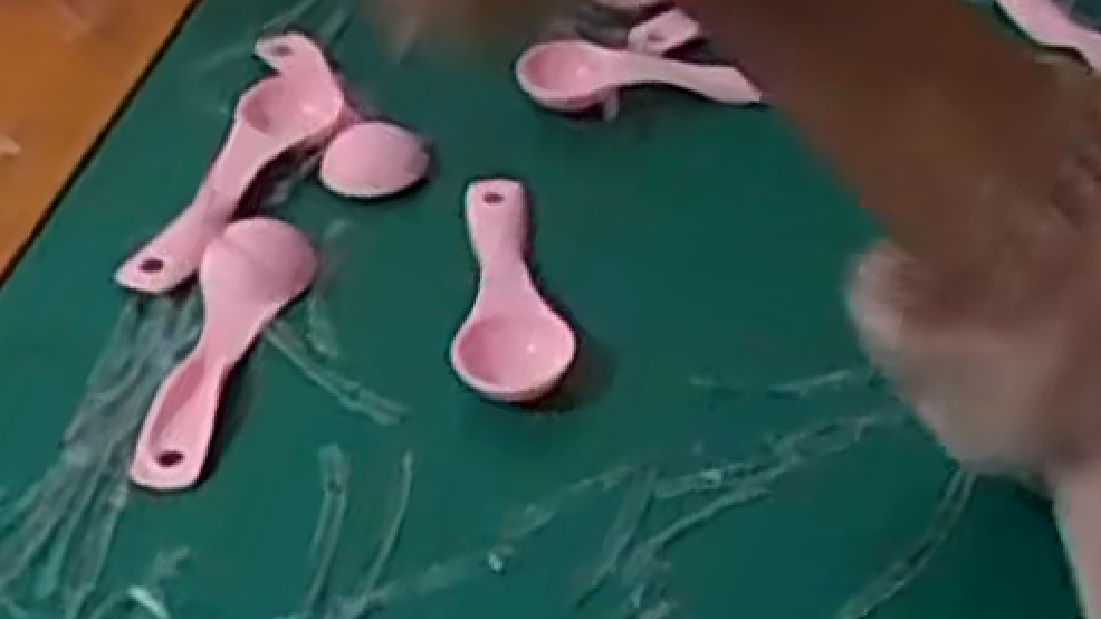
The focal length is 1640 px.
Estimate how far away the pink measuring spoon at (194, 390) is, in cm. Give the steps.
Edges: (286, 222), (135, 486)
True size across the view: about 9.5 cm
Apparent size = sqrt((286 - 135)^2 + (486 - 222)^2) = 304 px
Depth = focal length * true size / apparent size = 1640 * 9.5 / 304 = 51.2 cm
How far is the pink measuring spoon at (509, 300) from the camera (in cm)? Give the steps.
Edges: (521, 182), (499, 402)
True size across the view: about 7.2 cm
Apparent size = sqrt((521 - 499)^2 + (402 - 182)^2) = 221 px
Depth = focal length * true size / apparent size = 1640 * 7.2 / 221 = 53.4 cm
